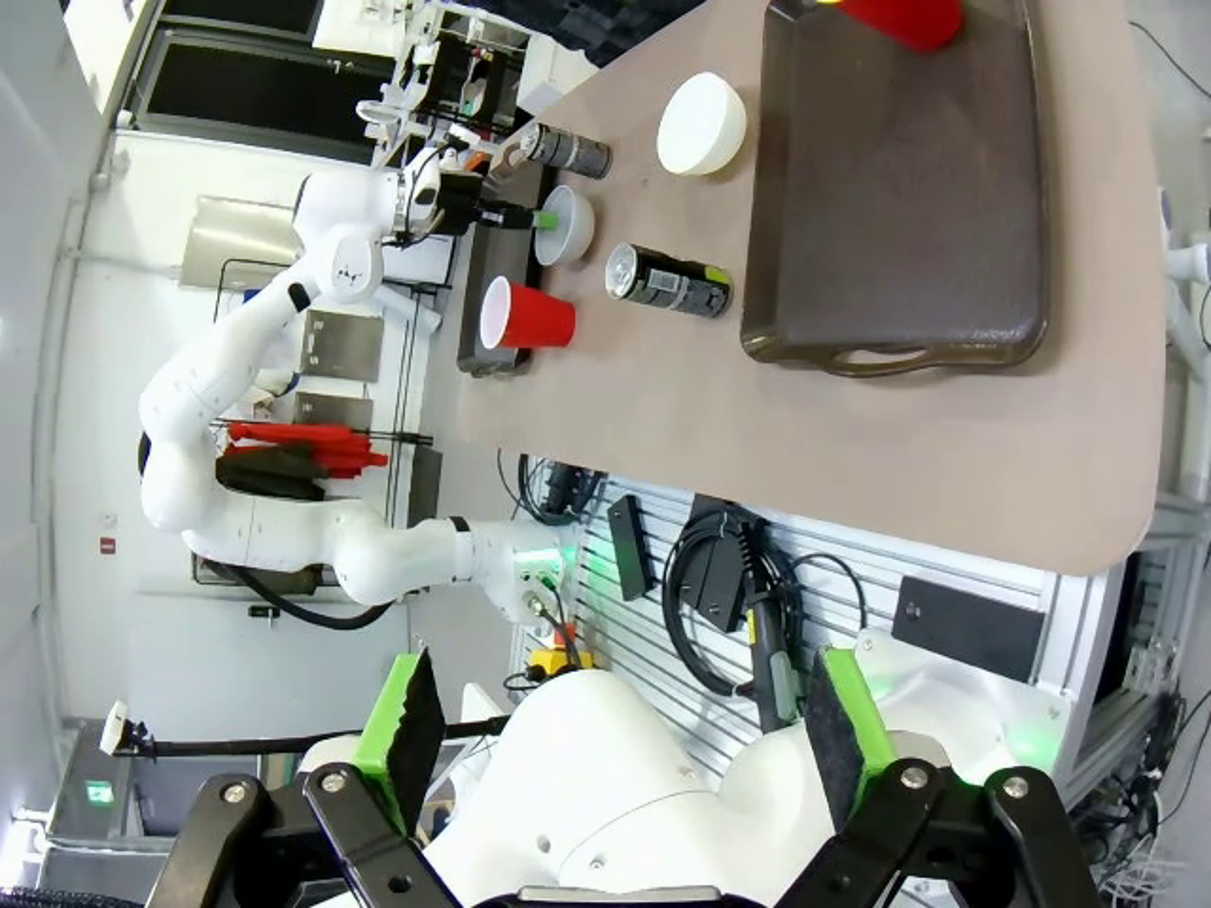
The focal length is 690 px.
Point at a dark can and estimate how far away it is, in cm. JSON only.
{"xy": [640, 275], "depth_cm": 58.7}
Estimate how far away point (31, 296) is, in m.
2.749
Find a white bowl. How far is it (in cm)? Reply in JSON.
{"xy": [704, 123], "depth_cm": 61.4}
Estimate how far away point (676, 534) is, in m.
0.948
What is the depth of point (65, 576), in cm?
343.1
